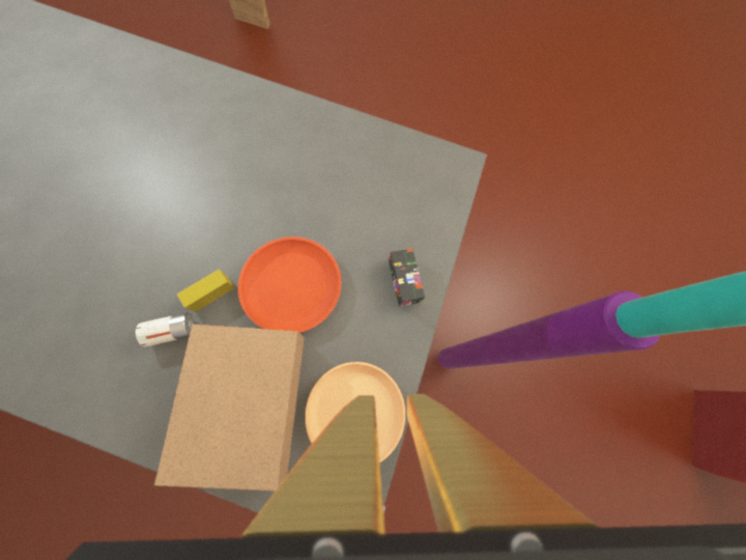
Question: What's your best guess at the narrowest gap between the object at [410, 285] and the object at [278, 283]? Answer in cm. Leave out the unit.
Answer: 8

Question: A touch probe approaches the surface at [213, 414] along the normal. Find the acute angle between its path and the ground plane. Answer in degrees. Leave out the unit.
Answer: 90

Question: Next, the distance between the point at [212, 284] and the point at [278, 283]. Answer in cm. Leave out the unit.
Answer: 9

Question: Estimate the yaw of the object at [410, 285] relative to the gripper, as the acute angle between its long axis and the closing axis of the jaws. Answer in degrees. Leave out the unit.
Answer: 80

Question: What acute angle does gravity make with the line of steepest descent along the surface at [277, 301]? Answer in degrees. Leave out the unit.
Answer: 90

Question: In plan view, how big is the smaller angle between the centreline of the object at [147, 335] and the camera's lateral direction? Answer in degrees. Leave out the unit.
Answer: 14

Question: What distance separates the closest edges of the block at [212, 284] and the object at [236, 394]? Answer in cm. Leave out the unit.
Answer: 4

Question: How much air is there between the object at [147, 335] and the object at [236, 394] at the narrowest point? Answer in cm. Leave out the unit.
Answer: 2

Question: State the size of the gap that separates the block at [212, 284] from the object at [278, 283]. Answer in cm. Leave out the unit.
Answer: 1

